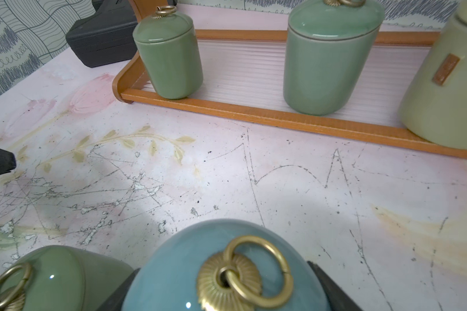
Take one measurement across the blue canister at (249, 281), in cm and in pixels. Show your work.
Physical span ≈ 6.8 cm
Opposite edges: (133, 281), (318, 281)
Apparent span = 318 - 133 = 185 px
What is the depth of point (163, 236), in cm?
20.6
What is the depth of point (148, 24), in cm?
22.6
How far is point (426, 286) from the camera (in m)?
0.150
